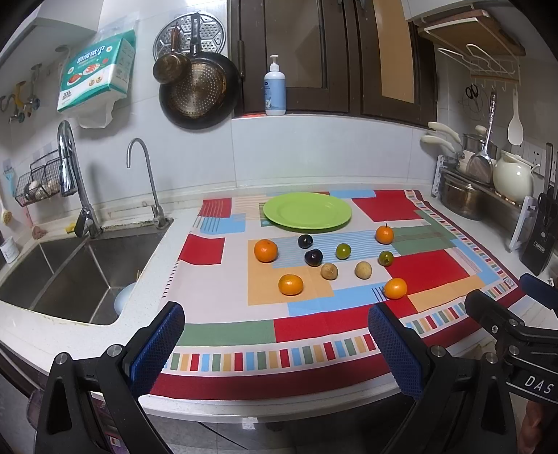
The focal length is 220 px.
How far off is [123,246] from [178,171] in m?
0.280

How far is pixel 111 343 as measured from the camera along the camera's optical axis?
216 mm

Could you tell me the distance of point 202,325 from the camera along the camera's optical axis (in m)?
0.266

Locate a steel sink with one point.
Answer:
[72, 273]

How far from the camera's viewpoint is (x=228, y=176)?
63.2 centimetres

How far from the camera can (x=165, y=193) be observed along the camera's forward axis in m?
0.620

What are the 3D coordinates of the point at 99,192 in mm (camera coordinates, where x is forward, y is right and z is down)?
(581, -620, -130)

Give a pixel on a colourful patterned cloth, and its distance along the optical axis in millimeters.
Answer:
(427, 269), 347 millimeters

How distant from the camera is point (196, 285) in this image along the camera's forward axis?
1.101ft

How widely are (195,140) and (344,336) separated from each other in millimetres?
592

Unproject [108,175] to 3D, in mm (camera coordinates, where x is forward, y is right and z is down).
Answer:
(563, -558, -180)

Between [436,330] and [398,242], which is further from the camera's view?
[398,242]

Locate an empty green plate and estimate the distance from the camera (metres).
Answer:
(307, 211), 0.566 metres

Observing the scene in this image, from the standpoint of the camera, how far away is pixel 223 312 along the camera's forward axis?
288mm

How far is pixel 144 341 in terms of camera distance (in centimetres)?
6.7

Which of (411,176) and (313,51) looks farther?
(411,176)

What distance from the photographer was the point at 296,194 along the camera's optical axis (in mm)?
637

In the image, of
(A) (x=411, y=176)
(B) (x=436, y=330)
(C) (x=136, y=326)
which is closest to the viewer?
(B) (x=436, y=330)

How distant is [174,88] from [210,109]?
4.75 inches

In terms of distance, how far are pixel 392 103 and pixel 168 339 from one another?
2.805ft
